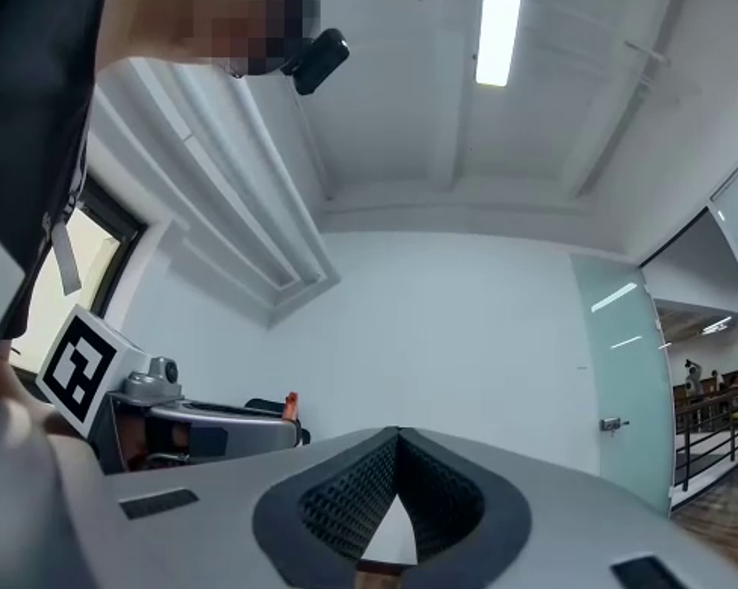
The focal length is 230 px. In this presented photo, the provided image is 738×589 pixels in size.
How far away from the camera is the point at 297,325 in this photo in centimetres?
165.4

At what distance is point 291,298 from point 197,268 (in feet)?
2.347

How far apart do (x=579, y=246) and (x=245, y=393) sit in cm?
296.4

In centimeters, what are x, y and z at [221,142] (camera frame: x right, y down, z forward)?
(-62.8, -63.9, 82.0)

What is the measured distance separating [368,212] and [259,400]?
1.849m

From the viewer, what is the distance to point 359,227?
215.8cm

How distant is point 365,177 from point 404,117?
74.6 cm

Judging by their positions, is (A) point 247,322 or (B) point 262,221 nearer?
(B) point 262,221

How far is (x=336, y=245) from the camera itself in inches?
75.58

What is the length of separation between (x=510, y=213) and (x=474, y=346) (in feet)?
4.928

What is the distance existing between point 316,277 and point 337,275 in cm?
17.6

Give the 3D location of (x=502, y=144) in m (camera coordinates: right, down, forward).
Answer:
(1.217, -1.496, 1.795)

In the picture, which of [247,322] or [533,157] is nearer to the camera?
[247,322]

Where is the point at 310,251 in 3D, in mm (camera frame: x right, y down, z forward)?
(-383, -284, 1514)

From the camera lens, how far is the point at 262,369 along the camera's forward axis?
1.554 metres

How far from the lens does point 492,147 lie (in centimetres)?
185.2

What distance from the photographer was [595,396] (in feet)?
3.270

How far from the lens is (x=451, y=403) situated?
121.7cm

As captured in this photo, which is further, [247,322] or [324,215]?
[324,215]

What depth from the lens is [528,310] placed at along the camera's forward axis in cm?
137.3

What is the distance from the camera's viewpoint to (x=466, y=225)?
1.979m
